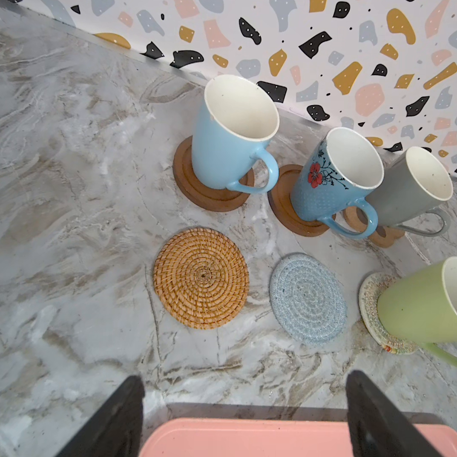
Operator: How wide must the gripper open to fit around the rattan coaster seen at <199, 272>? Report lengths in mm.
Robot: 102 millimeters.
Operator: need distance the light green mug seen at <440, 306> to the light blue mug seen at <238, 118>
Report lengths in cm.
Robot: 29.1 centimeters.
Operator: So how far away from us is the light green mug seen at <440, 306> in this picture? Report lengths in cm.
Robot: 30.0 centimeters.
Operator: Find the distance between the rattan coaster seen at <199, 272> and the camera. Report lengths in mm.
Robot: 316 millimeters.
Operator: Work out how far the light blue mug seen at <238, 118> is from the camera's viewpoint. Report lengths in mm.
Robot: 335 millimeters.
